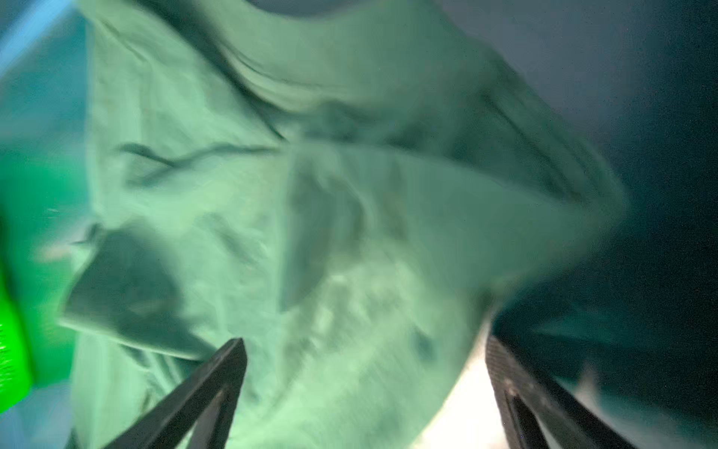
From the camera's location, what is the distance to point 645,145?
0.07 meters

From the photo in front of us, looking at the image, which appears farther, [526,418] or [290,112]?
[290,112]

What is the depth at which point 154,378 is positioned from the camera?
0.554 ft

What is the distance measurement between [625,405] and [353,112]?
13.3 cm

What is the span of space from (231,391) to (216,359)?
1.6cm

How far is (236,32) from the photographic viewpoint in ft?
0.39

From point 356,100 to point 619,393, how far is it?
0.428 ft

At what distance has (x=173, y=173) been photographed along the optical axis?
14.8 cm

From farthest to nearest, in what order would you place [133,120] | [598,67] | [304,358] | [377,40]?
[133,120]
[304,358]
[377,40]
[598,67]

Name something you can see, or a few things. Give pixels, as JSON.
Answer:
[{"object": "green shirt", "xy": [350, 195]}]

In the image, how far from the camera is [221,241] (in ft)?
0.47

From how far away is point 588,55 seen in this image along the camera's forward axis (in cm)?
7.2

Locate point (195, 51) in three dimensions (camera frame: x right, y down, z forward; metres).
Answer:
(-0.084, -0.075, 0.127)

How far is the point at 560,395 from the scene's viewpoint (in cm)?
6.6

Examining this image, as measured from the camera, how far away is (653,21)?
6.6 cm

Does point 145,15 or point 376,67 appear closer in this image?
point 376,67

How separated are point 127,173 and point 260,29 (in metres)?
0.13

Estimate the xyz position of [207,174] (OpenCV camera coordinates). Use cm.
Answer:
(-8.2, -1.8, 13.4)
